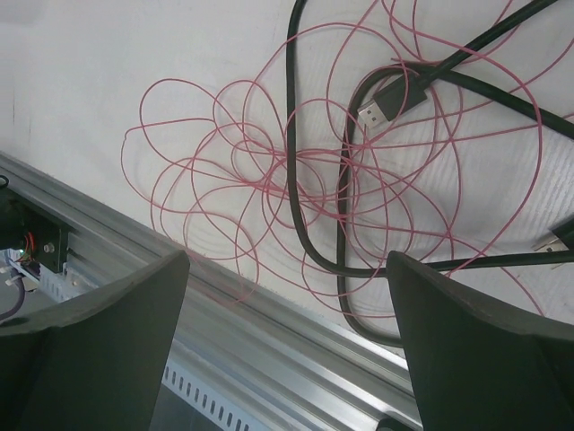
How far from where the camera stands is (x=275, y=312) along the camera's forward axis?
0.30 m

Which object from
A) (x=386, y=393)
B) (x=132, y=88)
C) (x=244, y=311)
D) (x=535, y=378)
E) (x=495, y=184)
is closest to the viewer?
(x=535, y=378)

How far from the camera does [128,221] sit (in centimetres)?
37.7

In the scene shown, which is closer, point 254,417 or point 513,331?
point 513,331

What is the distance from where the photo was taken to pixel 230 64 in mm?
284

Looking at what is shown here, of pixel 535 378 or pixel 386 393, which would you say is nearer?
pixel 535 378

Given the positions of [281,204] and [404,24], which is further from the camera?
[281,204]

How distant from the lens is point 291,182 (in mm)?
249

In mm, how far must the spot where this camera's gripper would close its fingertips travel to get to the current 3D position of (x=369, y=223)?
115

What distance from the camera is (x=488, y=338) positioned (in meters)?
0.07

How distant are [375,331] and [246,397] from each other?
151 millimetres

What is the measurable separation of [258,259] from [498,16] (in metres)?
0.23

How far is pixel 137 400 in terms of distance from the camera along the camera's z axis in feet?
0.34

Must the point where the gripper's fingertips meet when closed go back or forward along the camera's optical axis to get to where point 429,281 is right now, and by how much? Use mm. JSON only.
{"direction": "back", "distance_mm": 43}

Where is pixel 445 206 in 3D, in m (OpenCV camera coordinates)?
(0.100, -0.009, 0.222)

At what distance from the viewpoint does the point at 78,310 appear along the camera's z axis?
3.30 inches

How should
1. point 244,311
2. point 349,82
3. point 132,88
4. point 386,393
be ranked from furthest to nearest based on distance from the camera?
point 132,88 > point 244,311 > point 386,393 > point 349,82

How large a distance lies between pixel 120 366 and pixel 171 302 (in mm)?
39

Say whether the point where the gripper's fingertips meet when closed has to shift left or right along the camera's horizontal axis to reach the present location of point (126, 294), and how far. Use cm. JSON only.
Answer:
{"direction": "left", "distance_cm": 4.3}

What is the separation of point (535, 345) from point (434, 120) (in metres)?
0.18

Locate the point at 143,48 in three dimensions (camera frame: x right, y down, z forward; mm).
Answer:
(-136, -162, 328)

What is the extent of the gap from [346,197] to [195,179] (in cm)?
14.9

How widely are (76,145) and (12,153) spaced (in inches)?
6.08

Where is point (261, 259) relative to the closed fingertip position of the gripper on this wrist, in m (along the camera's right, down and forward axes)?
(-0.021, 0.016, 0.148)

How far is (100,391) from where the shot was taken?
0.08 meters

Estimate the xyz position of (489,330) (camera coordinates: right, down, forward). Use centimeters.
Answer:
(4.3, 2.4, 7.4)

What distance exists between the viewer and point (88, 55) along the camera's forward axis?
0.37 metres
